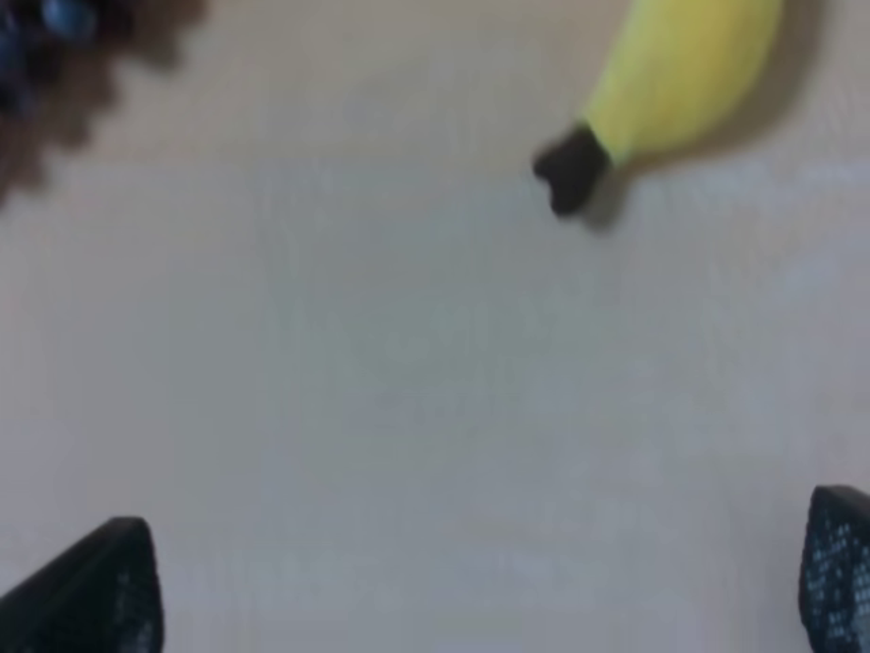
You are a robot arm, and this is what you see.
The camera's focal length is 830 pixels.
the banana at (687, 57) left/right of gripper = Right.
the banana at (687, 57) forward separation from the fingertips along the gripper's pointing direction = 0.176 m.
